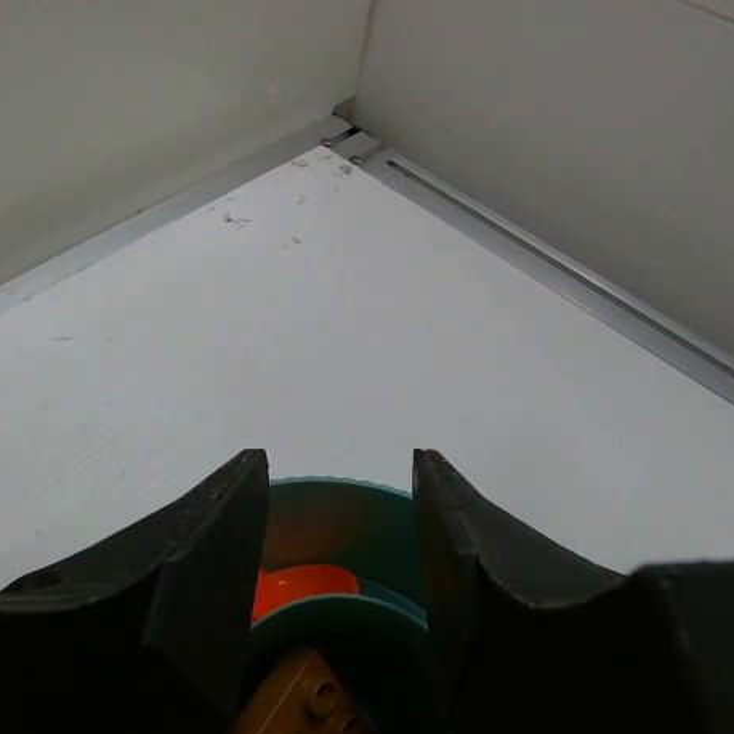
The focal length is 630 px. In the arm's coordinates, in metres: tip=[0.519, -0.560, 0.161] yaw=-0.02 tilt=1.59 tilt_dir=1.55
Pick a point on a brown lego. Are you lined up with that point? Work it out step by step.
Brown lego: pixel (300, 721)
Going straight down, the gripper lands at: (309, 574)
Gap right in the image ≈ -0.002 m
Gap up in the image ≈ -0.048 m
Image right, in the arm's axes = (cos(yaw), sin(yaw)) = (cos(-0.02), sin(-0.02)) = (1.000, -0.020)
Image up, in the arm's axes = (-sin(yaw), cos(yaw)) = (0.020, 1.000)
Move = gap right × image right + gap up × image up = -0.002 × (1.000, -0.020) + (-0.048) × (0.020, 1.000) = (-0.003, -0.048) m
Goal = tip + move = (0.519, -0.560) + (-0.003, -0.048) = (0.516, -0.608) m
Distance to move = √((-0.003)² + (-0.048)²) = 0.048 m
Lined up (within 0.02 m)? 0.048 ≥ 0.02, so no
